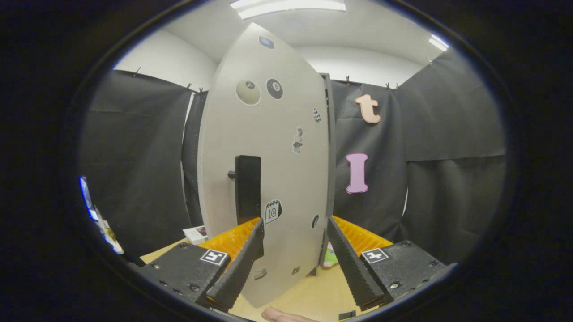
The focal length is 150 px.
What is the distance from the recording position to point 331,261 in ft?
1.777

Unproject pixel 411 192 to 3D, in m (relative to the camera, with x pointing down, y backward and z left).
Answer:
(0.218, -0.796, -0.895)

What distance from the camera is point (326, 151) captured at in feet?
1.401

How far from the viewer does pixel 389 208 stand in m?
0.901

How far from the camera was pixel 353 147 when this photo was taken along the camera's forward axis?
37.05 inches

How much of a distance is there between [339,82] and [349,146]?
0.607m

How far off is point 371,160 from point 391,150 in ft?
0.653

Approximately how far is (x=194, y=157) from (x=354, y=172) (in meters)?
1.235

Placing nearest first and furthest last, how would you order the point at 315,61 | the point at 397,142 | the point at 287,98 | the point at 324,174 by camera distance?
the point at 287,98
the point at 324,174
the point at 397,142
the point at 315,61

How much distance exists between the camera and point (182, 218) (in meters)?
0.943

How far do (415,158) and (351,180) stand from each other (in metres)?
0.527

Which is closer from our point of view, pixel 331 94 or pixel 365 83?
pixel 331 94

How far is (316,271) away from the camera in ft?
1.732

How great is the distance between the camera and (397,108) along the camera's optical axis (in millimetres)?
857

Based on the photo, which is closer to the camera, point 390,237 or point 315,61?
point 390,237

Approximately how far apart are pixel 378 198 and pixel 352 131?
59.7 cm

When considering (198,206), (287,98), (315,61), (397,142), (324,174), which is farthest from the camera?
(315,61)

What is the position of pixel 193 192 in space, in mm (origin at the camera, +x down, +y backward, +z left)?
(241, -1012, 811)

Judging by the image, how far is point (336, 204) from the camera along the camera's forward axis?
97.3 centimetres

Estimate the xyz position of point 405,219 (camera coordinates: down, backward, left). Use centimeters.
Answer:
(47.5, -81.6, -90.3)

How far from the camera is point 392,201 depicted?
2.936 ft

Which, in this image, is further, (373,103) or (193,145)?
(193,145)

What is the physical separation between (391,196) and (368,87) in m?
1.001
